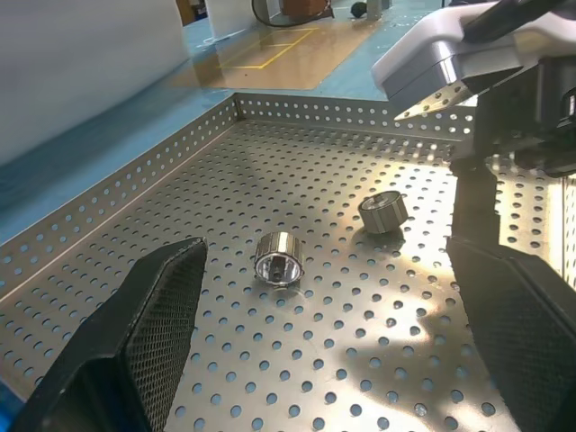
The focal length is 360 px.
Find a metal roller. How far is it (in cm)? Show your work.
Location: (382, 211)
Edge pixels: (362, 219), (404, 205)
Size in pixels = sqrt((404 - 362)^2 + (219 - 205)^2) = 44 px
Physical size: about 3.3 cm
Distance from the camera = focal length * physical size / size in pixels = 360 * 3.3 / 44 = 27.0 cm
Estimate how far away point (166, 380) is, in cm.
7.3
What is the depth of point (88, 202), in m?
0.345
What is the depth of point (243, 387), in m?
0.211
